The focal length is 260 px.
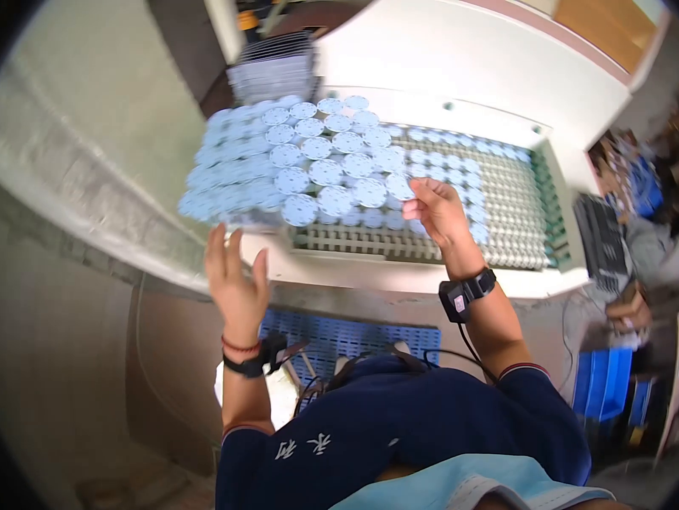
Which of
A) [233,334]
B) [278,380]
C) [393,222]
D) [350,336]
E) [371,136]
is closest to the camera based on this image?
[233,334]

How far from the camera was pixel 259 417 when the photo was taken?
0.363 metres

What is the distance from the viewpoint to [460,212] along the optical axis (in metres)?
0.342

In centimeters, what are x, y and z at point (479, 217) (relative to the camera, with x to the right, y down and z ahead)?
(34.4, -9.3, 57.6)

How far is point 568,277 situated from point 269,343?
2.521 feet

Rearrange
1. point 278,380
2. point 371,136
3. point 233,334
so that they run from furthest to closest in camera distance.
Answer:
point 278,380 → point 371,136 → point 233,334

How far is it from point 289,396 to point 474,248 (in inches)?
27.06

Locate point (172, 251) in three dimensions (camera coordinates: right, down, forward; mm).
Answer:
(-512, -11, 682)

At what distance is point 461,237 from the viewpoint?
0.342 metres

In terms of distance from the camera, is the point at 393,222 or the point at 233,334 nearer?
the point at 233,334

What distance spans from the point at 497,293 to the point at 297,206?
12.62 inches

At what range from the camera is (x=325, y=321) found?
4.813ft

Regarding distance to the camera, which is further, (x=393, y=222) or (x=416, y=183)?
(x=393, y=222)

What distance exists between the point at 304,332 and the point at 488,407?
1319mm

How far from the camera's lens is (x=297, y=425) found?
251 mm

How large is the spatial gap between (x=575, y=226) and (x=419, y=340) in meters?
1.076

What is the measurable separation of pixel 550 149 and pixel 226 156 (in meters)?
0.844

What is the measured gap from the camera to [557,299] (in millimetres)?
1363

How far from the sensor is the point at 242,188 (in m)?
0.375

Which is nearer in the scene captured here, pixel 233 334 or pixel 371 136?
pixel 233 334

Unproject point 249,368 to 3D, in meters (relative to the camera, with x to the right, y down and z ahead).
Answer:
(-0.137, 0.168, 0.351)

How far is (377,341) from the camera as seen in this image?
1.380m

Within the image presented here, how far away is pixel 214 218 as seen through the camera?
0.441m
